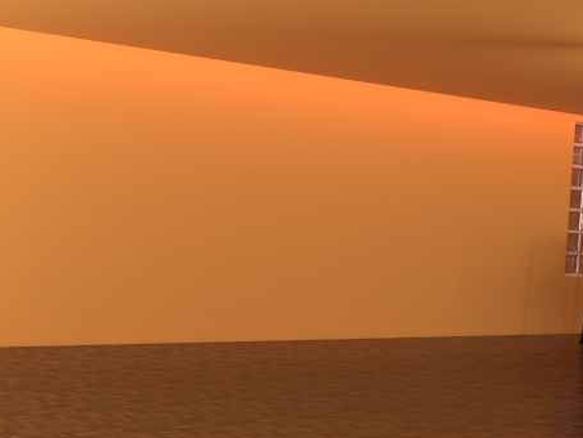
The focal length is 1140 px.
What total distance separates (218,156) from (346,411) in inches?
96.7

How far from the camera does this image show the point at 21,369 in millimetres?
5686

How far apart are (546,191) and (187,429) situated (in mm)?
5227

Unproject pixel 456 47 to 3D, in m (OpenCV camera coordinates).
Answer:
(0.78, -0.82, 5.41)

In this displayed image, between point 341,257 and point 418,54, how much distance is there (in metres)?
2.33

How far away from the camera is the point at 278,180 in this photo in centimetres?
746

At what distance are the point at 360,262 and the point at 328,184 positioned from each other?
615mm

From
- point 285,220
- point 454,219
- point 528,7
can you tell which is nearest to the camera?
point 528,7

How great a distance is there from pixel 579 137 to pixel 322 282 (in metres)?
2.85

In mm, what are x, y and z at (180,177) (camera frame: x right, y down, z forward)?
(-681, -258, 7005)

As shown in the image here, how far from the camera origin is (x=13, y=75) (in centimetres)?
631

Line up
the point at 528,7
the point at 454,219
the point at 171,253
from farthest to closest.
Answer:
the point at 454,219, the point at 171,253, the point at 528,7

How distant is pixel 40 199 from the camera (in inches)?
254

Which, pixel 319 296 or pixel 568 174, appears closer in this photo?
pixel 319 296

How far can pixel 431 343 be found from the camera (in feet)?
26.2

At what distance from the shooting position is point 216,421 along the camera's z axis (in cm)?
474

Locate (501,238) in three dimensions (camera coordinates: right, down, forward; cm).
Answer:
(161, 15, 877)

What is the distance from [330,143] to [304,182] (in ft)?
1.10

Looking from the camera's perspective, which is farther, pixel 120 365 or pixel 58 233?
pixel 58 233

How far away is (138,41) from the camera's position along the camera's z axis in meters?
6.04

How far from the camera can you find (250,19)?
5011 millimetres

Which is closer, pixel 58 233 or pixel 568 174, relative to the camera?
pixel 58 233

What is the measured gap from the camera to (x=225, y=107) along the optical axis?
717 cm
